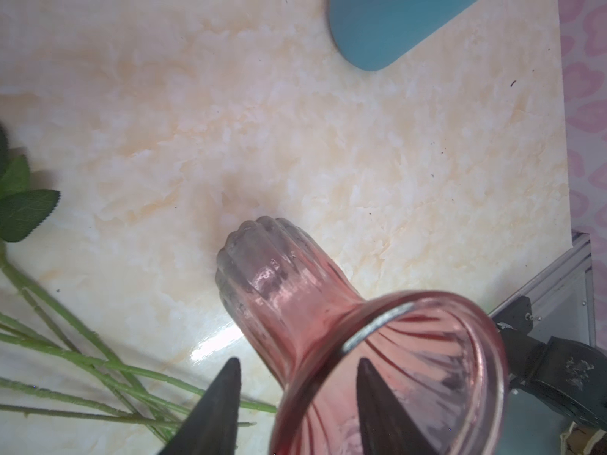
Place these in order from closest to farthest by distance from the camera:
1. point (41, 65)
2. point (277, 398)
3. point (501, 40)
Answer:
point (41, 65), point (277, 398), point (501, 40)

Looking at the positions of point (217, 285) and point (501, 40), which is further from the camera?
point (501, 40)

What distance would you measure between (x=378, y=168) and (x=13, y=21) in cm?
35.2

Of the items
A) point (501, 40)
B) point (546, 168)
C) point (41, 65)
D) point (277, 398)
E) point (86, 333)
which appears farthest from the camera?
point (546, 168)

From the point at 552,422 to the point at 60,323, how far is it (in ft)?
2.940

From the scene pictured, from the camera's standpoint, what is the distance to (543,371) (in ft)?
1.146

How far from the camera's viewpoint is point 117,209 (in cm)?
22.6

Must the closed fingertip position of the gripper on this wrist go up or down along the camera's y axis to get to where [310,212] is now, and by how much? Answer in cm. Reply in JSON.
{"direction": "up", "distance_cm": 6.7}

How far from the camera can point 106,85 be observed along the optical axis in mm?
212

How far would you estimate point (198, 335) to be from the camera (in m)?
0.267

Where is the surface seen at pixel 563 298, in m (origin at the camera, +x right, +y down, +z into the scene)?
(0.528, 0.136, 0.533)

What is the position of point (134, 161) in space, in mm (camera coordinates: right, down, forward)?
(-152, -56, 226)

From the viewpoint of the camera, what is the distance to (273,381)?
0.308 meters

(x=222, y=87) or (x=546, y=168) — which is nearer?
(x=222, y=87)

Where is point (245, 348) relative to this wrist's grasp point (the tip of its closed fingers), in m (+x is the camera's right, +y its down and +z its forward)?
(-0.063, 0.078, 0.194)

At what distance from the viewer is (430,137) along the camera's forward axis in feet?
1.152

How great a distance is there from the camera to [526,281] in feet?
1.576

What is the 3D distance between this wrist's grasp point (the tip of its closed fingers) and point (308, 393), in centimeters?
2.5

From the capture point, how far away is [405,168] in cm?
34.3

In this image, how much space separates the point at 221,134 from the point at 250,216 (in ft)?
0.268

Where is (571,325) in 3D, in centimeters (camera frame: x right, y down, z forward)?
(57.1, 19.4, 55.9)

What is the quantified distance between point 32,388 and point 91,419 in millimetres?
60

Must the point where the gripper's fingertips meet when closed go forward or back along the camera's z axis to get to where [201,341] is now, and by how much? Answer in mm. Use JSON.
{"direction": "forward", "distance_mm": 175}

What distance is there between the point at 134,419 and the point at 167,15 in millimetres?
356

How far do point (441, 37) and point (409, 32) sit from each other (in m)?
0.153

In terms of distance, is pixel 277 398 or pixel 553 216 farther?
pixel 553 216

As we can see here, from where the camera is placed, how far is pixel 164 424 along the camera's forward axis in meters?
0.253
